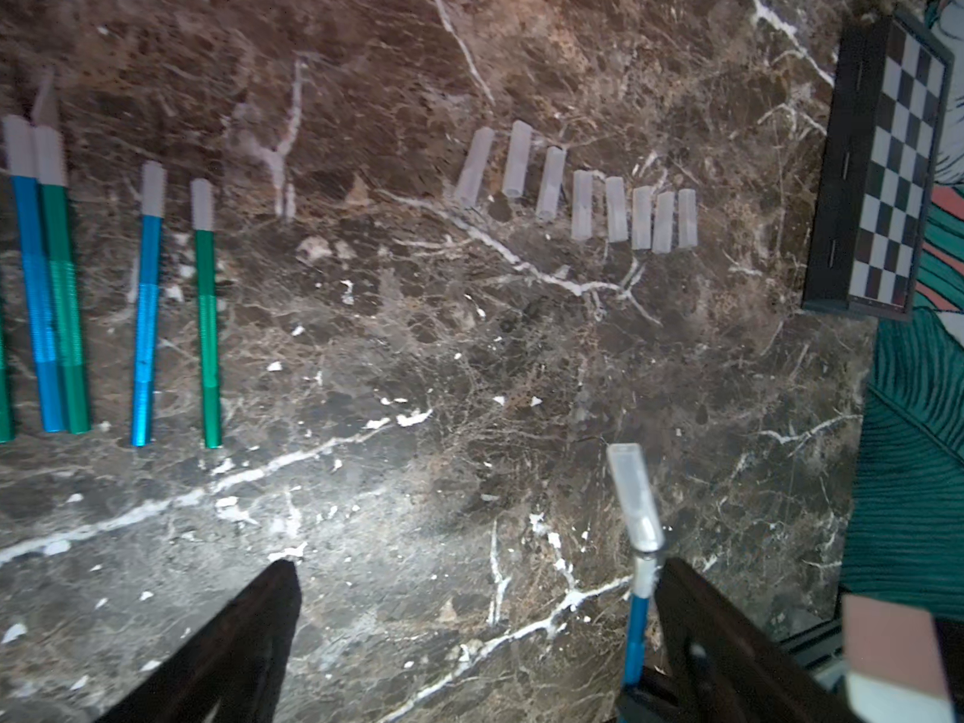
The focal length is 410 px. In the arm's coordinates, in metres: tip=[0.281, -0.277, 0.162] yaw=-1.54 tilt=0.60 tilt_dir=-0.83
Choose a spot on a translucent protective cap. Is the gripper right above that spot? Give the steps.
Translucent protective cap: at (627, 463)
Where the gripper would land: (354, 426)
Gap right in the image: about 0.081 m
Gap up in the image: about 0.004 m
Image right, in the arm's axes = (cos(yaw), sin(yaw)) = (cos(-1.54), sin(-1.54)) = (0.031, -1.000)
Image up, in the arm's axes = (-sin(yaw), cos(yaw)) = (1.000, 0.031)
Move = gap right * image right + gap up * image up = 0.081 * (0.031, -1.000) + 0.004 * (1.000, 0.031) = (0.007, -0.081) m
Target = tip + move = (0.281, -0.277) + (0.007, -0.081) = (0.288, -0.358) m
Length of the move = sqrt(0.007^2 + (-0.081)^2) = 0.081 m
Lined up (within 0.02 m)? 0.081 >= 0.02, so no
